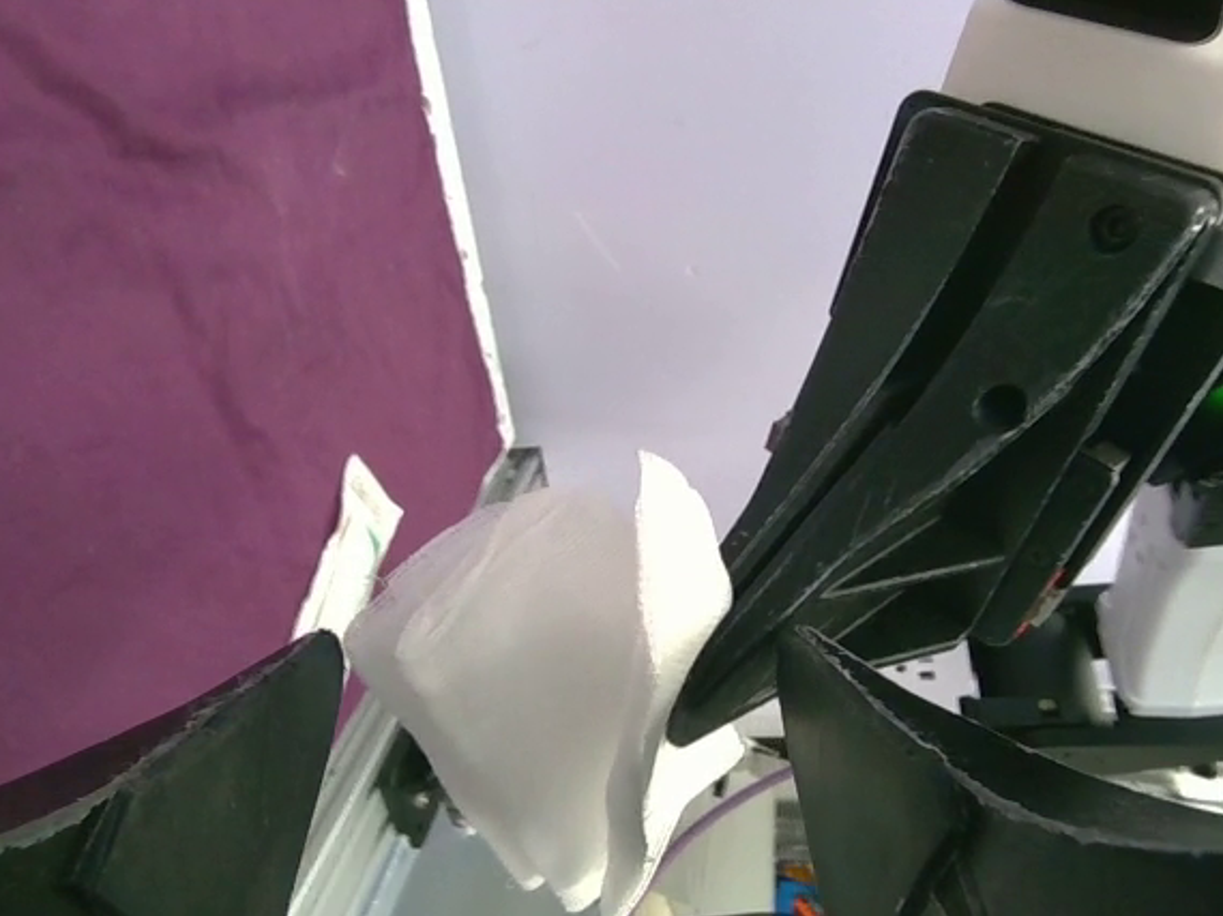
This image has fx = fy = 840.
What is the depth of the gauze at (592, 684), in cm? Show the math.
Actual size ~ 6.0 cm
Opposite edges: (445, 790), (729, 586)
Apparent size = sqrt((729 - 445)**2 + (790 - 586)**2) = 350 px
Depth = focal length * actual size / apparent size = 840 * 6.0 / 350 = 14.4 cm
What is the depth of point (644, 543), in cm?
12.7
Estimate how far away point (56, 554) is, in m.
0.281
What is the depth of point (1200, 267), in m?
0.144
